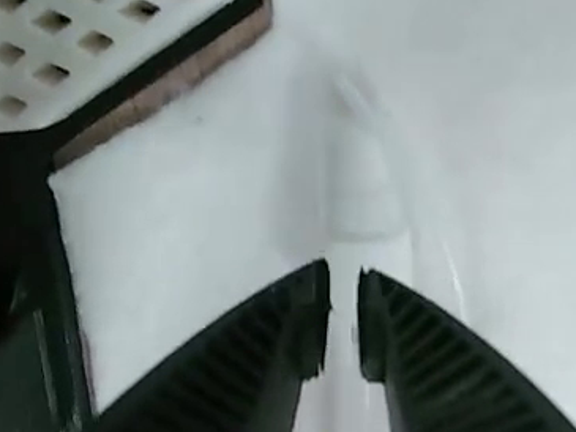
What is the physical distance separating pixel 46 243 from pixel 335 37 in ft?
0.260

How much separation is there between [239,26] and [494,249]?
0.247 feet

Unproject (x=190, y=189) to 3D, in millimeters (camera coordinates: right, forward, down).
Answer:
(-22, 165, -6)

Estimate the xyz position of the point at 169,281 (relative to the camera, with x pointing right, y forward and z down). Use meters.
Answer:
(-0.028, 0.173, 0.015)

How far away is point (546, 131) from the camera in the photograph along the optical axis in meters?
0.146

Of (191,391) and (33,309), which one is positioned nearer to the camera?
(191,391)

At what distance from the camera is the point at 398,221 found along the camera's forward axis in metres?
0.160

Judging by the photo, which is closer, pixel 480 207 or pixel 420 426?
pixel 420 426

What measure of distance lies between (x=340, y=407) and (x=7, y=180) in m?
0.091

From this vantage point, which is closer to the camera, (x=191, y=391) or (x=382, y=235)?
(x=191, y=391)

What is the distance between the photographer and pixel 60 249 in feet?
0.559

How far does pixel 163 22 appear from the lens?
5.68 inches

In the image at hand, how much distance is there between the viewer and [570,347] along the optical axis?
6.40 inches

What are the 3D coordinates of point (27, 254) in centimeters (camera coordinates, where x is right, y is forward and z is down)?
(-5.8, 16.9, 0.8)

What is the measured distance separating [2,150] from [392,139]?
0.084 meters

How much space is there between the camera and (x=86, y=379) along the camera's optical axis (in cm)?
18.4

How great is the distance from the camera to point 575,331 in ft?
0.528

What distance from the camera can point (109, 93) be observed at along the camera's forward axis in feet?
0.513

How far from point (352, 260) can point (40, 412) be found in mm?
84

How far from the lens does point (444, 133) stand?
0.151 m
